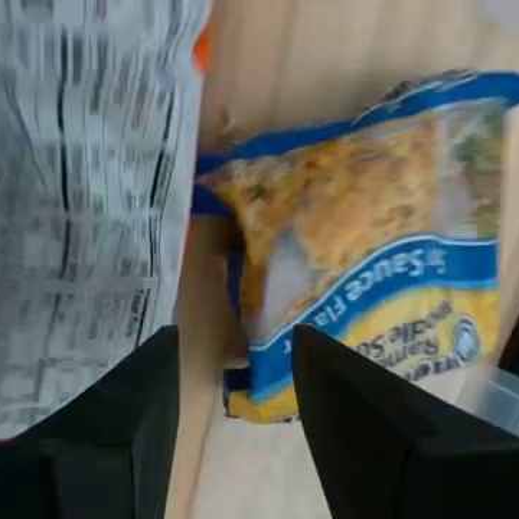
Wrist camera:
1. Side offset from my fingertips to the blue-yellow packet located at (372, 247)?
Right by 46 millimetres
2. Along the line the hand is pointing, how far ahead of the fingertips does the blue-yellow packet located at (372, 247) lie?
47 millimetres
